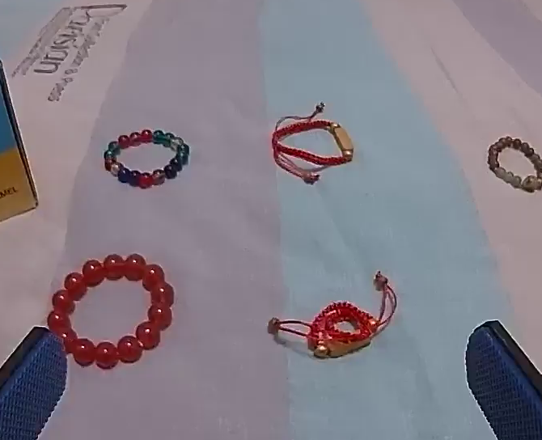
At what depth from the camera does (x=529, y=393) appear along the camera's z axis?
79mm

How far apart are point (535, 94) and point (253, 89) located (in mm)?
309

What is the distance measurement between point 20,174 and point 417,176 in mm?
292

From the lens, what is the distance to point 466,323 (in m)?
0.287

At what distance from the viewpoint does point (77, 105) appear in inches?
16.72

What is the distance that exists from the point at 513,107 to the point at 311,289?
31.2cm

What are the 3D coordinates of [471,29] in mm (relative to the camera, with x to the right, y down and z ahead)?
(274, -257, 604)

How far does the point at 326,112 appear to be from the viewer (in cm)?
42.9

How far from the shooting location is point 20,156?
30.4 centimetres

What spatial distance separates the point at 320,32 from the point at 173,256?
36.9 centimetres

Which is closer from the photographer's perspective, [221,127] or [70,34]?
[221,127]

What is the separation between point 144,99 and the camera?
434 mm

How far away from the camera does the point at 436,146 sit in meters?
0.401

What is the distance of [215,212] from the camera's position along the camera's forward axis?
1.113 ft

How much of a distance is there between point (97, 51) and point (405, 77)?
13.22 inches

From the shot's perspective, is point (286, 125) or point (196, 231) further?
point (286, 125)

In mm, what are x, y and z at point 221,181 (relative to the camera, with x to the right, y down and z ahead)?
(-36, -28, 359)

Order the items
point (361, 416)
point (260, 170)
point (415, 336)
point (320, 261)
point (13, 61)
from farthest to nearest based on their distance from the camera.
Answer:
point (13, 61), point (260, 170), point (320, 261), point (415, 336), point (361, 416)

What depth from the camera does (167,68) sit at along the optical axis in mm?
481

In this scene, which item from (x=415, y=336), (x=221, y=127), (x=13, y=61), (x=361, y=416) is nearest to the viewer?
(x=361, y=416)

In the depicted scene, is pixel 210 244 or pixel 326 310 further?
pixel 210 244

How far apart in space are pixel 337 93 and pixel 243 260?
8.59 inches

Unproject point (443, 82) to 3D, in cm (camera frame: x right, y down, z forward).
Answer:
(18.0, -14.1, 48.2)
